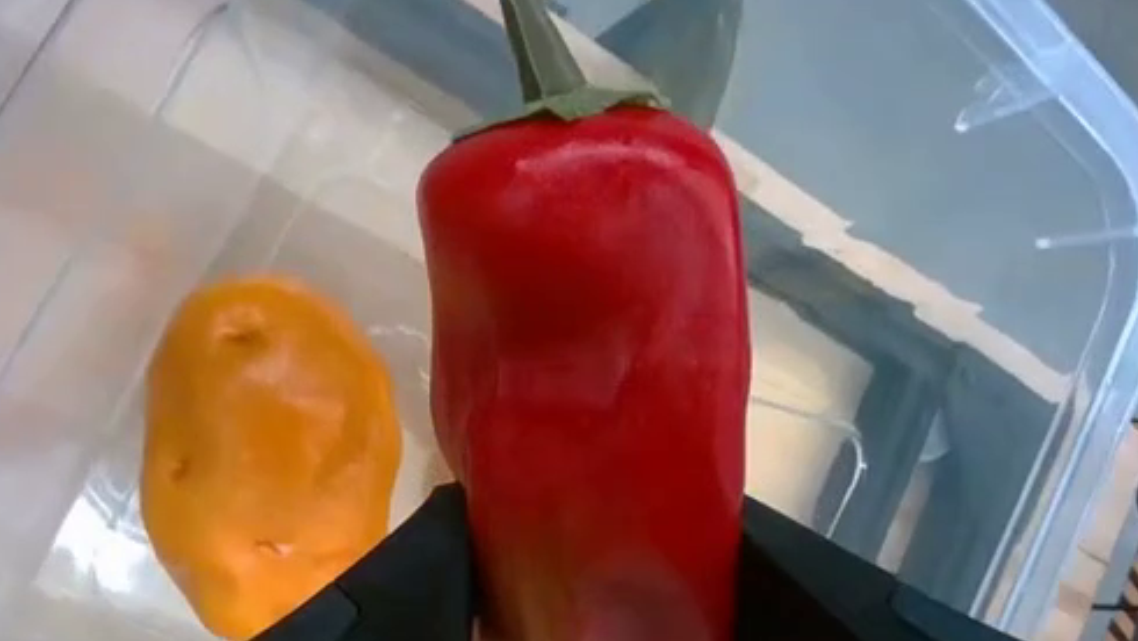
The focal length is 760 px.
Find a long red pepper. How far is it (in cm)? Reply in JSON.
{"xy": [586, 335], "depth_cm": 8.0}
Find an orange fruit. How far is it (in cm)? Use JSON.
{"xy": [272, 451], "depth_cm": 18.0}
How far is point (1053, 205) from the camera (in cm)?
15.2
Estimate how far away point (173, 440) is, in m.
0.177
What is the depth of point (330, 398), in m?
0.186
